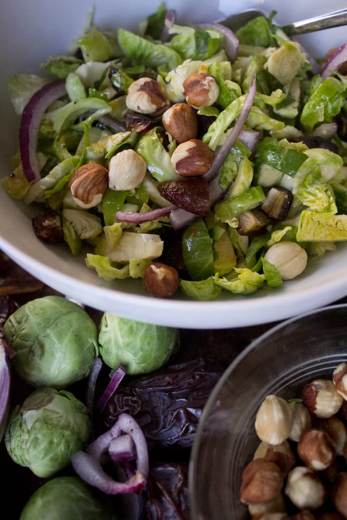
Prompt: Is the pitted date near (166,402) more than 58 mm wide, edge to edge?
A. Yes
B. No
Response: B

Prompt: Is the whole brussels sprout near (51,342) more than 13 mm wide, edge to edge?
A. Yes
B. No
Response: A

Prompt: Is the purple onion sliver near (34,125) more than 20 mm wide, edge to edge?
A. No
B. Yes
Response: A

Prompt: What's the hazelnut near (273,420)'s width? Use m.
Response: 0.011 m.

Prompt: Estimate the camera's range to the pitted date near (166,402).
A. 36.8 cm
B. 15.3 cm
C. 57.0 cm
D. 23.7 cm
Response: D

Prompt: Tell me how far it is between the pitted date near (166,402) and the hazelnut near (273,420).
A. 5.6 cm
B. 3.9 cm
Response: B

